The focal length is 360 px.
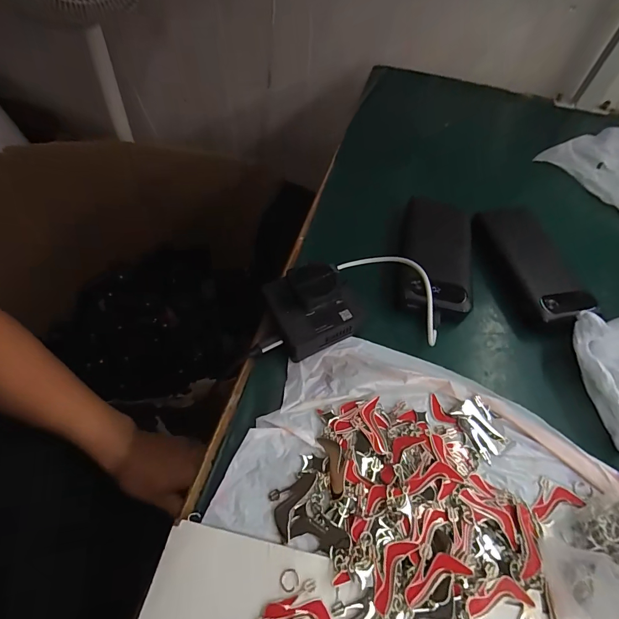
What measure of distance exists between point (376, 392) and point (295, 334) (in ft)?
0.279

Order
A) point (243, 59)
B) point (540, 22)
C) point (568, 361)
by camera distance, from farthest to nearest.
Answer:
1. point (243, 59)
2. point (540, 22)
3. point (568, 361)

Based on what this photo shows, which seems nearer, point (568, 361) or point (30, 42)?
point (568, 361)

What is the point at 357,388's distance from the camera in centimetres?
30.1

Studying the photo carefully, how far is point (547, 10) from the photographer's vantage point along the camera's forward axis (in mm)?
660

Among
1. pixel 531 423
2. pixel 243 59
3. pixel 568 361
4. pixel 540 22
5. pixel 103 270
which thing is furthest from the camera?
pixel 103 270

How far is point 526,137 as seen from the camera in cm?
67.2

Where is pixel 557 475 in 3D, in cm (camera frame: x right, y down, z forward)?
(19.7, 13.2, 28.8)

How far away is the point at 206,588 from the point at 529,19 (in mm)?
973

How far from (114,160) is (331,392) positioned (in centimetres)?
83.4

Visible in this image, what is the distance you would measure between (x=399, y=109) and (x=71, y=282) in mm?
936

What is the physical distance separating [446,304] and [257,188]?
0.658 metres

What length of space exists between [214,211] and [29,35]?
526 millimetres

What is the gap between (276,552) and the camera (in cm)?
24.8

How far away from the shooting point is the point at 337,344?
0.341 m

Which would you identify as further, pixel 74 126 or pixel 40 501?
pixel 74 126

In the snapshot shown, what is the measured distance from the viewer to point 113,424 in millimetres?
384

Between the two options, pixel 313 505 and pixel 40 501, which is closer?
pixel 313 505

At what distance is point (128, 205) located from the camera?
3.029ft

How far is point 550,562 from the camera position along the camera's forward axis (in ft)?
0.829

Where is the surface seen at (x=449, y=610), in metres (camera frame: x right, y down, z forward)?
(0.089, 0.192, 0.231)

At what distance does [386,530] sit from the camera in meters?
0.257

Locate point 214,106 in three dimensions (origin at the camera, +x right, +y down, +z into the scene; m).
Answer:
(-0.250, -0.532, 0.952)
